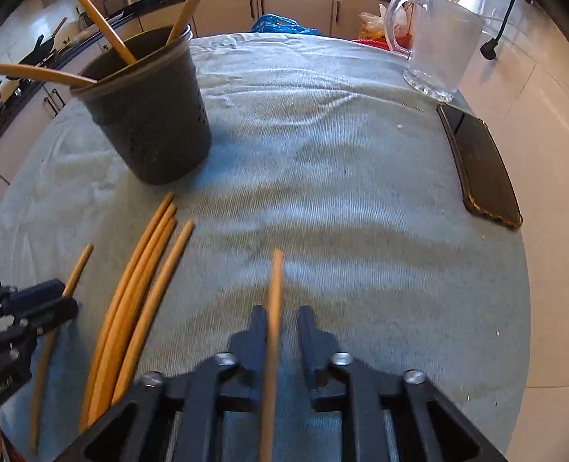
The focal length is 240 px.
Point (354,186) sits 0.163 m from the camera.
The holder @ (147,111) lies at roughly 0.107 m from the camera.
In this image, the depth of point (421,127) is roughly 0.201 m.
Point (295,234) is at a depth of 0.145 m.
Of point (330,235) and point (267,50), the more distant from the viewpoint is point (267,50).
